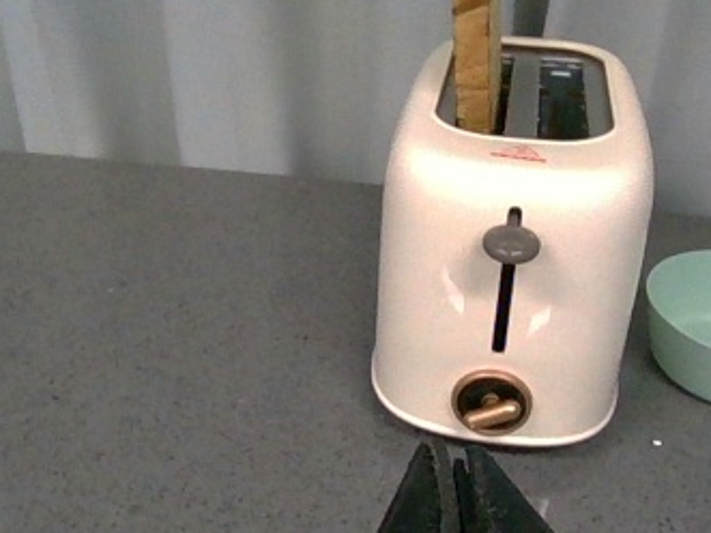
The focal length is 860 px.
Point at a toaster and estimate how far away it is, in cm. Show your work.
Pixel: (514, 226)
Opposite edges: (384, 225), (640, 255)
Size in pixels = √((640 − 384)² + (255 − 225)²) = 258 px
Physical size ≈ 11.8 cm
Distance = focal length × physical size / size in pixels = 860 × 11.8 / 258 = 39.3 cm
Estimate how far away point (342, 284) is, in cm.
59.7
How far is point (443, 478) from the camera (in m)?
0.090
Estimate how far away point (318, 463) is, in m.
0.444
